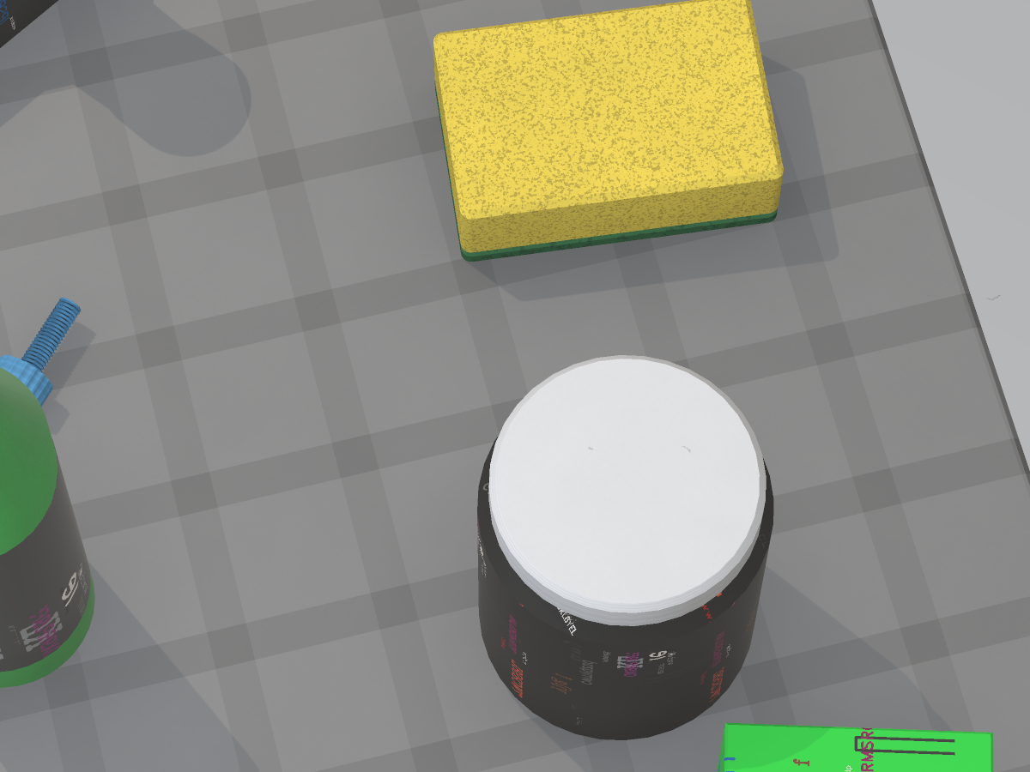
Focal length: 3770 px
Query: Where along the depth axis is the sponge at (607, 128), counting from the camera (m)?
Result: 1.193 m.
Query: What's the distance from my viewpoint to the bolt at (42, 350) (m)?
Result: 1.187 m.
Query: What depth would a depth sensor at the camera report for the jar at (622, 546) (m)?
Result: 1.054 m.
